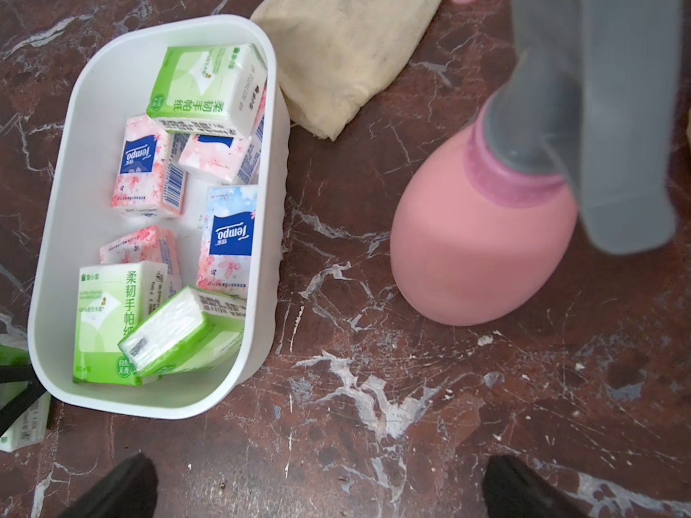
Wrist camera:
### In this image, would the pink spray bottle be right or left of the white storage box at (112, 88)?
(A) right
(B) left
A

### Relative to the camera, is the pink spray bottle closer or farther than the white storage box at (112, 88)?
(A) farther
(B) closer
B

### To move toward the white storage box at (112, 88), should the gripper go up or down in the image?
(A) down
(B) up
B

